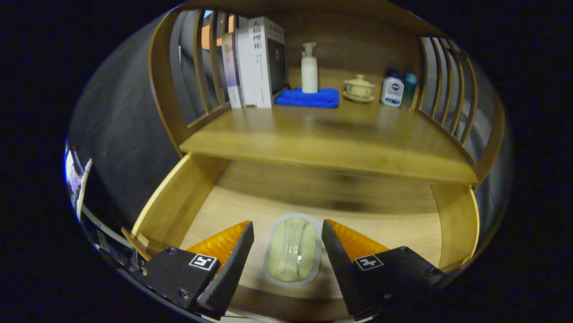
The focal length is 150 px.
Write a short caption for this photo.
Robot gripper at a wooden shelf

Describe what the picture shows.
A gripper with orange-lined fingers reaches toward a pale green object in an open wooden drawer, below a shelf holding books, bottles, a blue cloth and a lidded cup.

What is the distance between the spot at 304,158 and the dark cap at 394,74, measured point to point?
roughly 40.6 cm

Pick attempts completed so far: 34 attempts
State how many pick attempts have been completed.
34 attempts have been completed so far.

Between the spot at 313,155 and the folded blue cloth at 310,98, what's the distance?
roughly 20.5 cm

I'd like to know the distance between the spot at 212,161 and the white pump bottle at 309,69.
roughly 35.5 cm

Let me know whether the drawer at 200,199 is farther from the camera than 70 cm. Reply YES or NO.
NO

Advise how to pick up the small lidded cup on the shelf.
Grip gently and keep it upright

